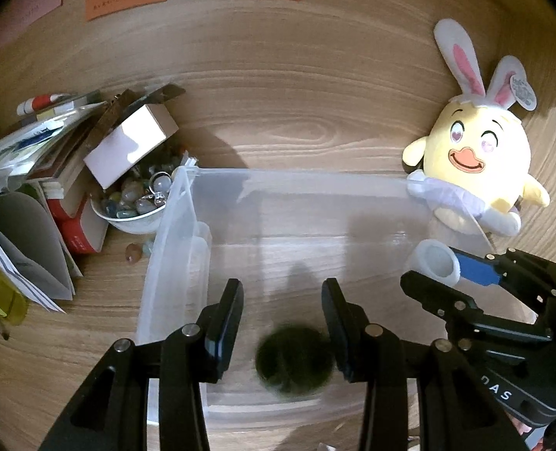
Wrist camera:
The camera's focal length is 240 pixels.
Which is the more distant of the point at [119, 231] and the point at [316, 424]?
point at [119, 231]
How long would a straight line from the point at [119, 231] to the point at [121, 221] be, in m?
0.066
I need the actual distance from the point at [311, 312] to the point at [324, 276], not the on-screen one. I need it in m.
0.037
